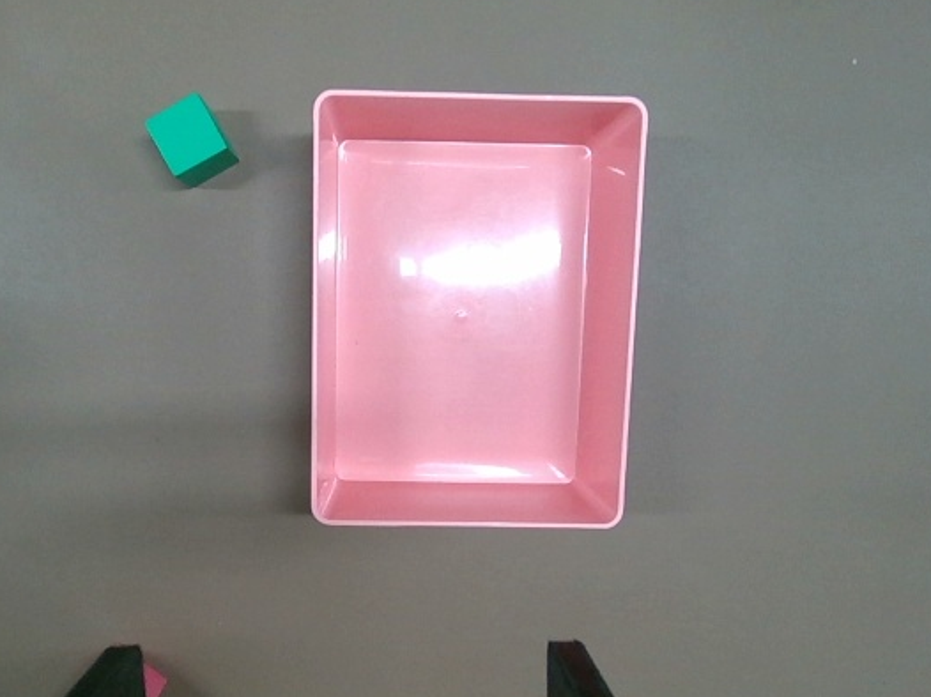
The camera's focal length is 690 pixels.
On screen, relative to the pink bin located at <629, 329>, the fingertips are lower.
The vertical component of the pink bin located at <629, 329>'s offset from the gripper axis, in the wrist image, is 7.4 cm up.
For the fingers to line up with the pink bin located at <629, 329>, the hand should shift 19.7 cm to the right.
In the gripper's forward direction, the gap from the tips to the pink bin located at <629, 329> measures 37.1 cm.
